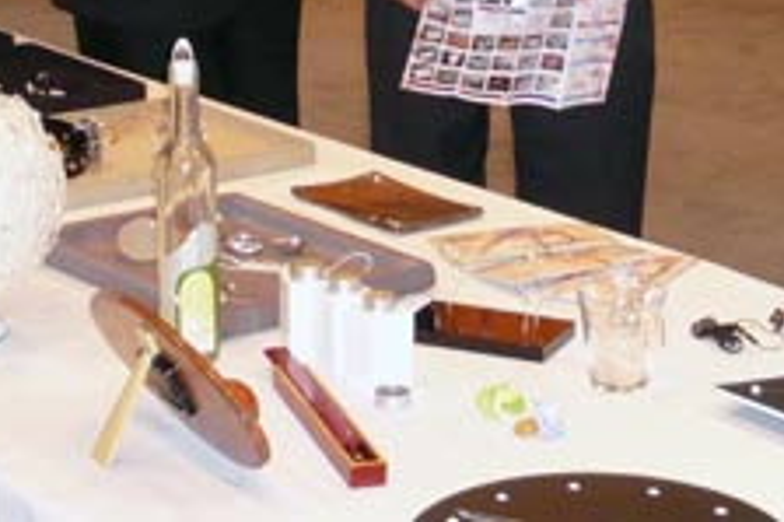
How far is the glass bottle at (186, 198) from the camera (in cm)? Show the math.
Endpoints: (182, 38), (188, 342)
Physical size: about 25.9 cm
Size in pixels = sqrt((188 - 182)^2 + (342 - 38)^2) = 304 px
Focal length: about 2520 px
Distance = focal length * physical size / size in pixels = 2520 * 25.9 / 304 = 214.7 cm
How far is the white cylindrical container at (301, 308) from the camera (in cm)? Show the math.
Endpoints: (309, 261), (309, 367)
Physical size: about 9.0 cm
Size in pixels = 367 - 261 = 106 px
Distance = focal length * physical size / size in pixels = 2520 * 9.0 / 106 = 214.0 cm
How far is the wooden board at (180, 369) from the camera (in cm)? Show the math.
Endpoints: (97, 444), (270, 444)
Physical size: about 13.4 cm
Size in pixels = 270 - 97 = 173 px
Distance = focal length * physical size / size in pixels = 2520 * 13.4 / 173 = 195.2 cm
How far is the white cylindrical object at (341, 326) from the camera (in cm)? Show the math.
Endpoints: (346, 276), (340, 389)
Physical size: about 9.5 cm
Size in pixels = sqrt((346 - 340)^2 + (389 - 276)^2) = 113 px
Distance = focal length * physical size / size in pixels = 2520 * 9.5 / 113 = 211.9 cm
